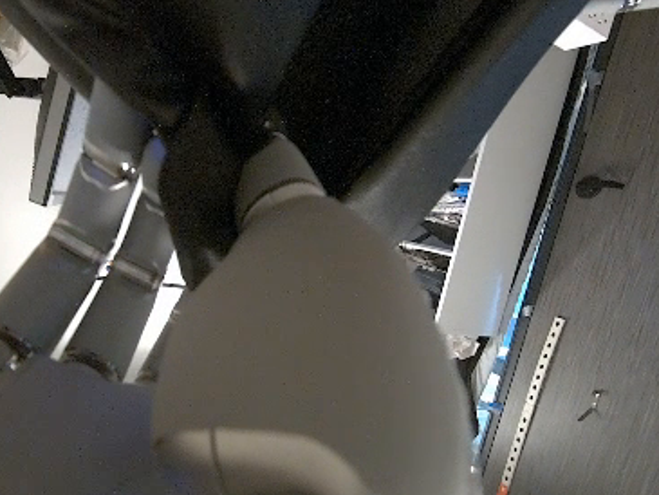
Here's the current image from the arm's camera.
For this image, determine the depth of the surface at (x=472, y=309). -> Somewhere near 211.5 centimeters.
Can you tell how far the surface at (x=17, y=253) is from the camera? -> Approximately 179.1 centimeters.
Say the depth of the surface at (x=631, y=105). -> About 202.0 centimeters from the camera.
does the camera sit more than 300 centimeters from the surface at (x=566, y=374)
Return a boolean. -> false
